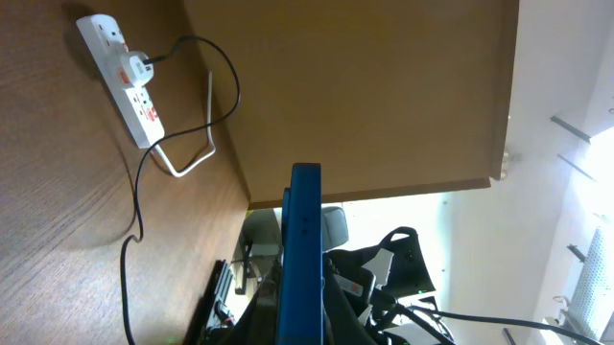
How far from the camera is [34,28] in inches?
14.72

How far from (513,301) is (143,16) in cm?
424.4

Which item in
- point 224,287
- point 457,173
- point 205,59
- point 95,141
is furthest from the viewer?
point 457,173

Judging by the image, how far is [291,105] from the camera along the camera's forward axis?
0.897m

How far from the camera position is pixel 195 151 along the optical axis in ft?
2.383

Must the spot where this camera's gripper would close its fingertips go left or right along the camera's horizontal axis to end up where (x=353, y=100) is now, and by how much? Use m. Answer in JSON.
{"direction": "right", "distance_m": 0.128}

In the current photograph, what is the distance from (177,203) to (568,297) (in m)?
3.610

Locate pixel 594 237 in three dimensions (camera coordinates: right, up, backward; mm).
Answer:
(2270, -506, -2444)

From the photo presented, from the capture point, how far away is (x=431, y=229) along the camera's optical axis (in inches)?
123.23

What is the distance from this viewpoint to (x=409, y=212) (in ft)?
10.048

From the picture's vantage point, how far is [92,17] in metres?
0.434

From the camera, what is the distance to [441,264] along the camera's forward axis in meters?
3.315

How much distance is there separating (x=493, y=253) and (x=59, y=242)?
11.983 feet

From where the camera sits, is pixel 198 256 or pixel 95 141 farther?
pixel 198 256

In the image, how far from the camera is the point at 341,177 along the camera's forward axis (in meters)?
1.007

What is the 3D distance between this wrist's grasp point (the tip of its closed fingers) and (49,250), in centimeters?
38.8

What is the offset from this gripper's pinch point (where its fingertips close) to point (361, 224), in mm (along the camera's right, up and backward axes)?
(545, -490, -3092)

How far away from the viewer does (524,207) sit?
2901 mm

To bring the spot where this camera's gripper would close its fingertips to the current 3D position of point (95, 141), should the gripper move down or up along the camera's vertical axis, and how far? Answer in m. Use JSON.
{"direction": "up", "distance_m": 0.079}

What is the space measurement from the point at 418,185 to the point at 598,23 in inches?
91.53

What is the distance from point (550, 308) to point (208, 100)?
3.813 metres

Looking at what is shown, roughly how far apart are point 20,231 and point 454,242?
11.294 feet

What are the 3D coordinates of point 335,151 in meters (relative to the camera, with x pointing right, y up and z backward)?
(0.084, 0.066, -0.959)

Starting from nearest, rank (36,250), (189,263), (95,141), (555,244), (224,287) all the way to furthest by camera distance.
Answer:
1. (36,250)
2. (95,141)
3. (189,263)
4. (224,287)
5. (555,244)

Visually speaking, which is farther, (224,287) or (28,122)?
(224,287)

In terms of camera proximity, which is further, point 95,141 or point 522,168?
point 522,168

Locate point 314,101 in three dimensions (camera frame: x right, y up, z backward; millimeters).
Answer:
(18, 204, -881)
